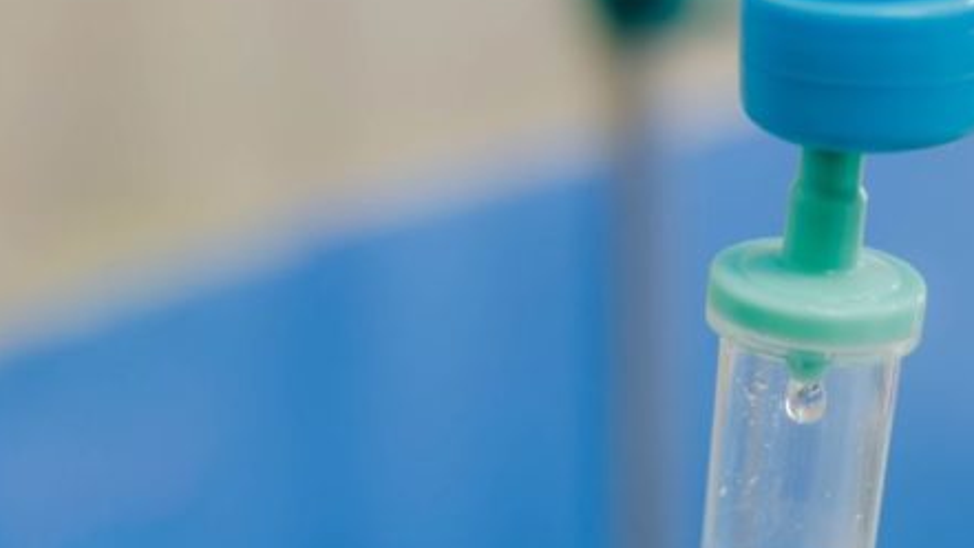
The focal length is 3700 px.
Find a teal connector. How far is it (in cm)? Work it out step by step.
Pixel: (818, 277)
Edges: (721, 332), (877, 250)
Size in pixels = √((877 - 721)² + (332 - 250)²) = 176 px
Real size ≈ 1.8 cm
Depth = focal length × real size / size in pixels = 3700 × 1.8 / 176 = 37.8 cm
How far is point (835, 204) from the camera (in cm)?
37.6
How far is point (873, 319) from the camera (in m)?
0.375
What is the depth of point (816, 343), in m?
0.376
